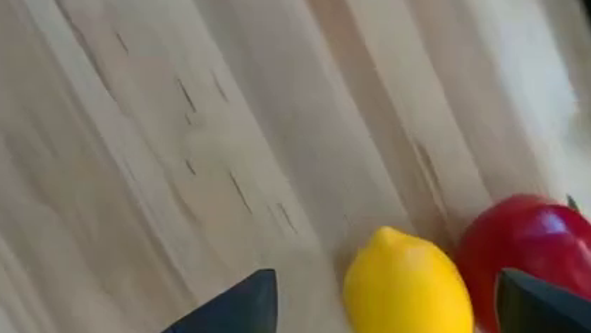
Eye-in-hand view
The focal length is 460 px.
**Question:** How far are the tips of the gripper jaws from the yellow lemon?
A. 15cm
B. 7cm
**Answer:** B

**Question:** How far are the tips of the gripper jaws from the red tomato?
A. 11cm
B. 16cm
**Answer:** A

